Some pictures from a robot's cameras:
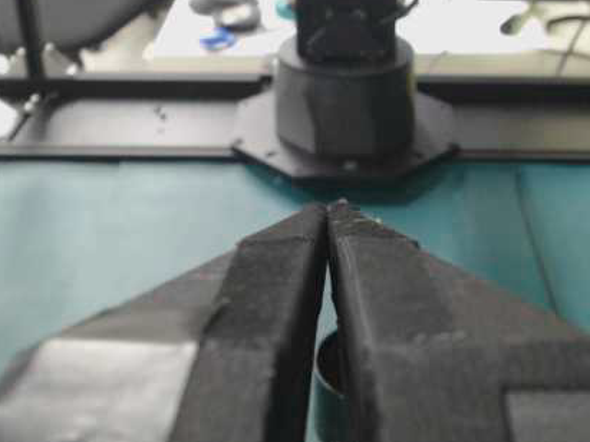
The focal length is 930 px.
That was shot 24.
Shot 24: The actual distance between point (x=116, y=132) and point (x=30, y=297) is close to 205 mm.
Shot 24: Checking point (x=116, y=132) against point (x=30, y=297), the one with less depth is point (x=30, y=297).
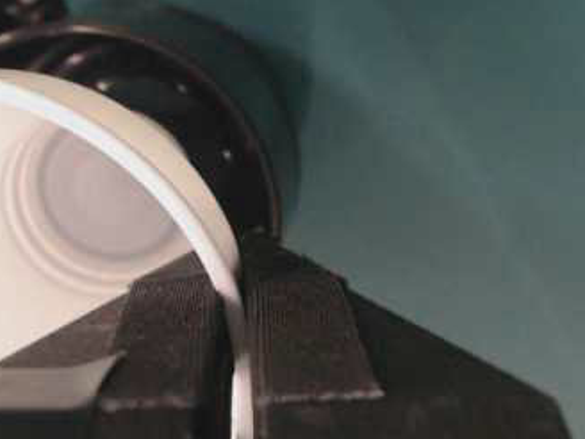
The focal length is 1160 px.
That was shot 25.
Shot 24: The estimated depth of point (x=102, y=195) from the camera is 622 mm.
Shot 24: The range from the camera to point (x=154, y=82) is 756 mm.
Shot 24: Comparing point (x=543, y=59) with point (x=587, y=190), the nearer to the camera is point (x=587, y=190).
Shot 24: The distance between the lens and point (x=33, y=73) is 760 mm.
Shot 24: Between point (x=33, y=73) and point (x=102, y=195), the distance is 190 mm.
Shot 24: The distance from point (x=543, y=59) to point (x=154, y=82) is 433 mm.
